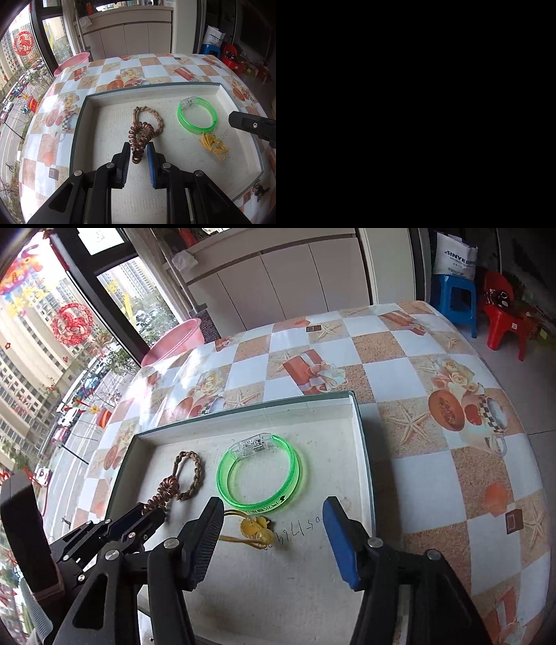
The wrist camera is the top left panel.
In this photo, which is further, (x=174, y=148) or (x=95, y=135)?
(x=95, y=135)

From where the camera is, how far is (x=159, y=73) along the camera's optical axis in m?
0.26

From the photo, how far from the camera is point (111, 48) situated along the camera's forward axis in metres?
1.10

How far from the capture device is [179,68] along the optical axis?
0.28 m

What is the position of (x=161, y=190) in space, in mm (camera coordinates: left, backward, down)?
(-28, -111, 92)

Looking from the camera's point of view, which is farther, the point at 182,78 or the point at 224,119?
the point at 182,78

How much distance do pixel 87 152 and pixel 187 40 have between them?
4.720ft

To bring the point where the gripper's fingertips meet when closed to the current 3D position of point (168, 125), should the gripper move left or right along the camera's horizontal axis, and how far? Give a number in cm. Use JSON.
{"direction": "right", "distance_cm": 4.7}

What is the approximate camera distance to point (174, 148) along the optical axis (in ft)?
0.47

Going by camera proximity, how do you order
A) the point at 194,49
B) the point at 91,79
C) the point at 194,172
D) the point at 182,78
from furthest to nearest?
1. the point at 194,49
2. the point at 91,79
3. the point at 182,78
4. the point at 194,172

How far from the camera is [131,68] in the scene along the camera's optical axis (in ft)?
0.94

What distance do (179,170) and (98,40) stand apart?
143.4 centimetres

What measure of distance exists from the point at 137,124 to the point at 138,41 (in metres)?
1.32

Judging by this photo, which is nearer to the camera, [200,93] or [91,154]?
[91,154]

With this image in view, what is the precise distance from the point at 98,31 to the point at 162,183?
56.04 inches

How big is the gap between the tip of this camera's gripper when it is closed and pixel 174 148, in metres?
0.05

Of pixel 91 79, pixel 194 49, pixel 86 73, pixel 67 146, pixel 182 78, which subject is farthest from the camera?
pixel 194 49

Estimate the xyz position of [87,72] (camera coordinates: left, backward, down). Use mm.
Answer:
(174, -304, -154)

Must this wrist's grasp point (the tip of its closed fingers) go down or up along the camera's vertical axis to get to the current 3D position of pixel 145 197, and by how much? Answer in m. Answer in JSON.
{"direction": "down", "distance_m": 0.066}

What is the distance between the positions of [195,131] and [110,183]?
137 mm

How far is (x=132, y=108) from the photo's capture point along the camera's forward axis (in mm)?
193

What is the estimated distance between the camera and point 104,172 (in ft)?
0.21

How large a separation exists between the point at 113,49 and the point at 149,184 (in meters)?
1.43

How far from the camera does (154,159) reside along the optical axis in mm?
84

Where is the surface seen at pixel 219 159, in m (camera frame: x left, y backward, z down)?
(-0.125, -0.120, 0.064)

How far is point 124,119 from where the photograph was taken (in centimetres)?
17.9

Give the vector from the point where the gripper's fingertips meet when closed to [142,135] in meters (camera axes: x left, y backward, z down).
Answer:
(-0.005, -0.009, -0.012)
